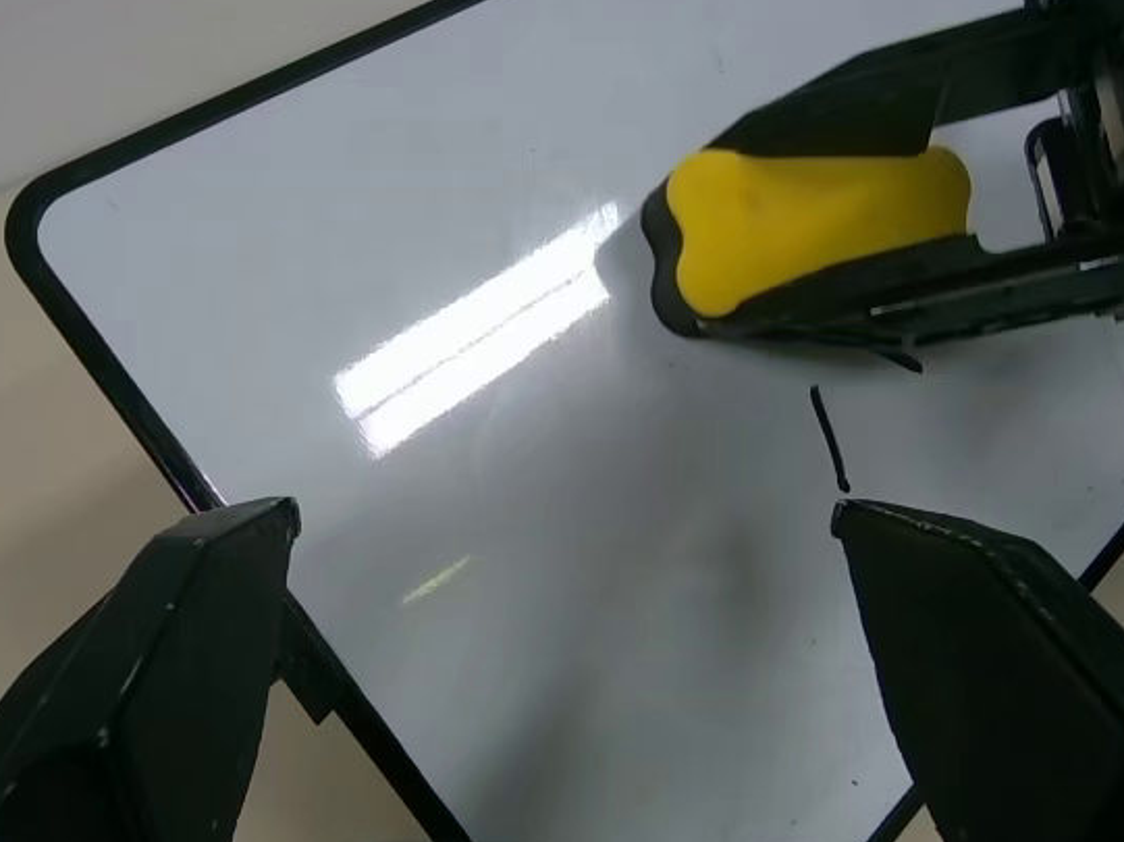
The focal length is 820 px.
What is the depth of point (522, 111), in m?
0.161
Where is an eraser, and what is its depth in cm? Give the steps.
Position in the image: (815, 225)
Opposite edges: (654, 259), (943, 149)
Apparent size = sqrt((943 - 654)^2 + (259 - 149)^2) = 309 px
Physical size ≈ 6.2 cm
Distance from the camera = focal length * physical size / apparent size = 820 * 6.2 / 309 = 16.5 cm
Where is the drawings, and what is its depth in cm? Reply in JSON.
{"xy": [832, 437], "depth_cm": 15.9}
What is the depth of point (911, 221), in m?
0.156
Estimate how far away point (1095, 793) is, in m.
0.063
